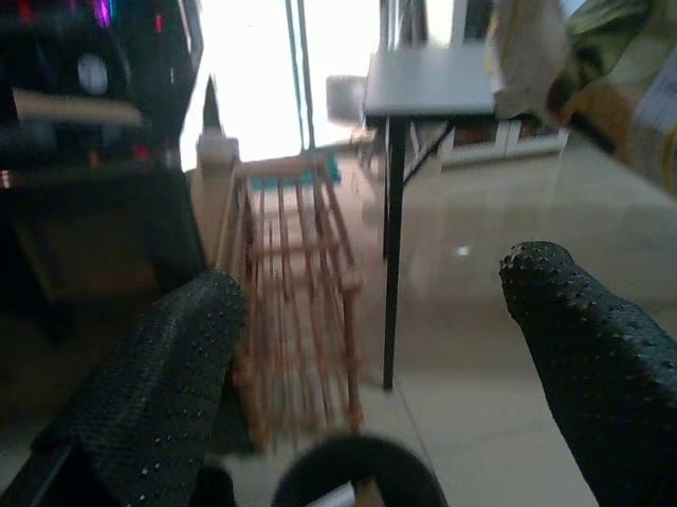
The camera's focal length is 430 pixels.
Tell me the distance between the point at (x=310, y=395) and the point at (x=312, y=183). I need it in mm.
495 mm
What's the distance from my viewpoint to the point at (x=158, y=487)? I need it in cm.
6.1 cm
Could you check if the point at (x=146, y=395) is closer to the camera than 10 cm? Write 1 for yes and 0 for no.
1
